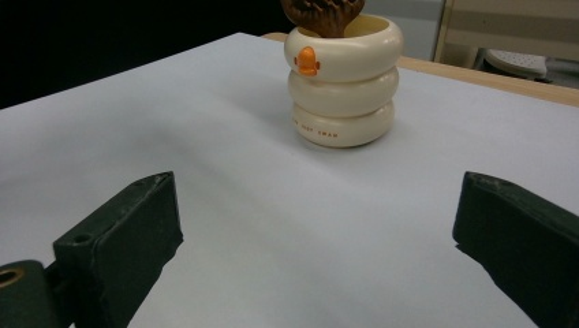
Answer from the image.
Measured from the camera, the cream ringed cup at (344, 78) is 237 millimeters away.
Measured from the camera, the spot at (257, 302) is 173 millimeters away.
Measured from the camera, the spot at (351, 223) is 213 millimeters away.
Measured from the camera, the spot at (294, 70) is 253 millimeters away.
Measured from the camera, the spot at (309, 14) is 256 millimeters away.
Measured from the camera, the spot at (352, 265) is 186 millimeters away.
